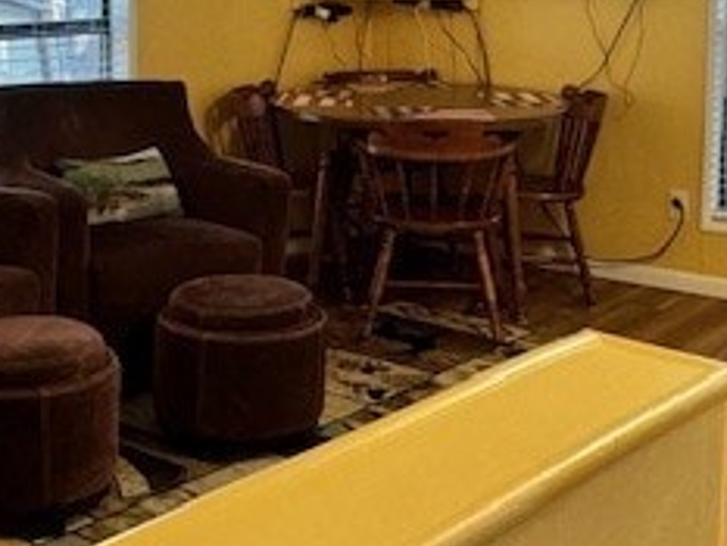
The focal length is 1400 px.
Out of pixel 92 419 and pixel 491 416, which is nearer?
pixel 491 416

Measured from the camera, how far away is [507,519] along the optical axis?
100 centimetres

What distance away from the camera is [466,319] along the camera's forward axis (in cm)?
519

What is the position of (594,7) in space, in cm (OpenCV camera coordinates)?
(95, -110, 572)

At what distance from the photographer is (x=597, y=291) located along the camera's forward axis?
18.6 ft

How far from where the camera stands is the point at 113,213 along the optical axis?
4440 mm

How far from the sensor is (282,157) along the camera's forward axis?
18.9 ft

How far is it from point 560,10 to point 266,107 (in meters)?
1.33

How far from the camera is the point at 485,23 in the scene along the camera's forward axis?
606 centimetres

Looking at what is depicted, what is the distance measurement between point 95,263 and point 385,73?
244cm

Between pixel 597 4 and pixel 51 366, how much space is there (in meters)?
3.26

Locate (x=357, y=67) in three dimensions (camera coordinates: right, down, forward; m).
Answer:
(-0.03, -0.94, 6.29)

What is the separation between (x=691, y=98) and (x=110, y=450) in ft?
10.1

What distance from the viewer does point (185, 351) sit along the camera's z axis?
375 centimetres

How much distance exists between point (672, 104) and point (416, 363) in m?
1.70

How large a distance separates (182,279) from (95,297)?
27 centimetres

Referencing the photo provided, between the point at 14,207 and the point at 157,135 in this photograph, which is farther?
the point at 157,135

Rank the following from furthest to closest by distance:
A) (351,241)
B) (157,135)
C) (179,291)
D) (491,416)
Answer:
(351,241) → (157,135) → (179,291) → (491,416)

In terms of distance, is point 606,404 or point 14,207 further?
point 14,207

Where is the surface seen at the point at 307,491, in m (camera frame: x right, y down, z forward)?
(-0.04, 0.15, 0.95)

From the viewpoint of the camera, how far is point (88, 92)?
4.68 meters

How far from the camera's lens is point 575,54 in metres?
5.82

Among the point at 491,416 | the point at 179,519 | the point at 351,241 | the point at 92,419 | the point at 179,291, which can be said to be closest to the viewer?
the point at 179,519
